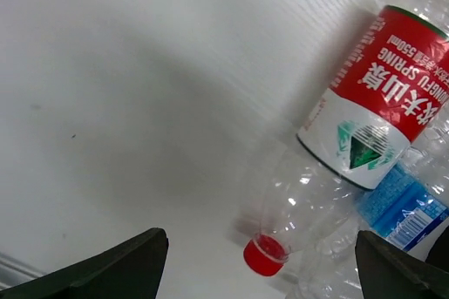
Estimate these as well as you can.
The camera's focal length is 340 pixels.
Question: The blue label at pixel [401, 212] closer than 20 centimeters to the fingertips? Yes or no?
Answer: Yes

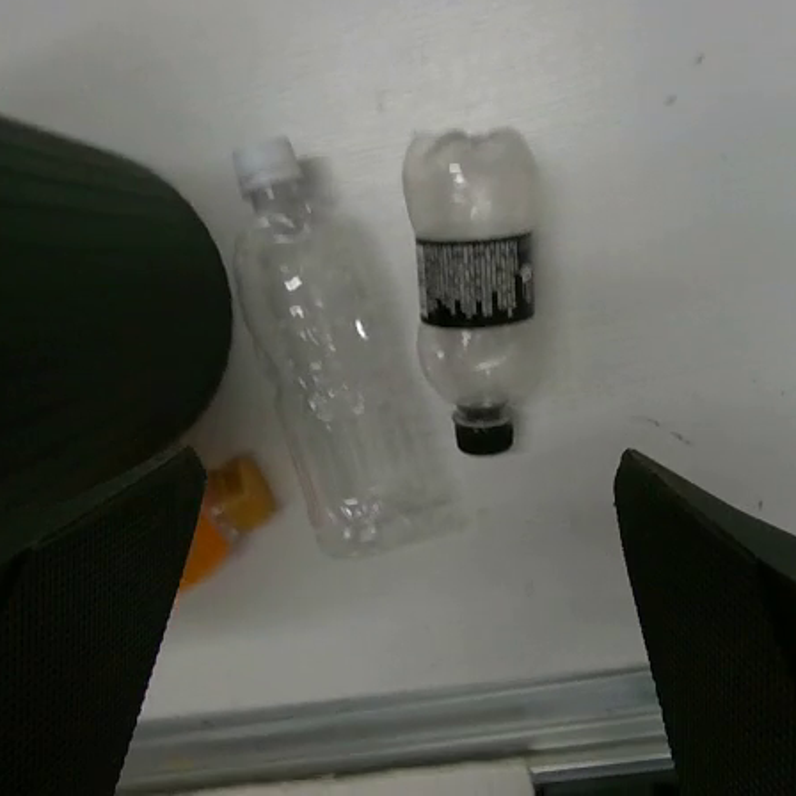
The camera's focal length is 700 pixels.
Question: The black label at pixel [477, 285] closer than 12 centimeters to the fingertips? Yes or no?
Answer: No

